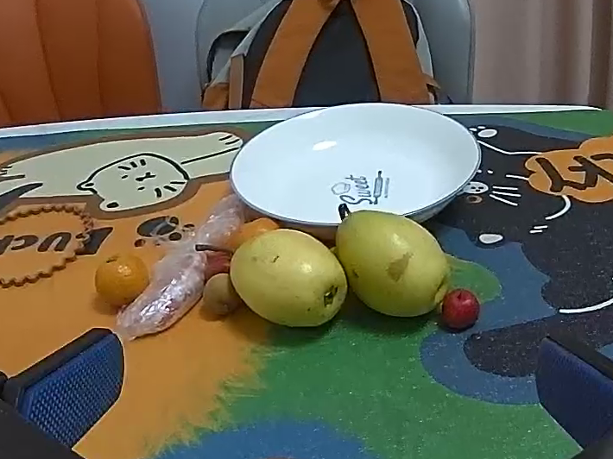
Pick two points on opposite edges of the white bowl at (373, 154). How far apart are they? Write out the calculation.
Physical span ~ 20.4 cm
Opposite edges: (231, 175), (479, 154)
Span in pixels = sqrt((479 - 231)**2 + (175 - 154)**2) = 249 px
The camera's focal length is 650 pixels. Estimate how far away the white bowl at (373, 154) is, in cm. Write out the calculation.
Depth = focal length * physical span / span in pixels = 650 * 20.4 / 249 = 53.3 cm
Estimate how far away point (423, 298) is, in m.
0.385
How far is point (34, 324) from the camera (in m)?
0.441
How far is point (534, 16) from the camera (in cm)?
165.2
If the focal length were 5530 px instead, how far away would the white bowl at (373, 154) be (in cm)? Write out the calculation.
Depth = focal length * physical span / span in pixels = 5530 * 20.4 / 249 = 453.1 cm
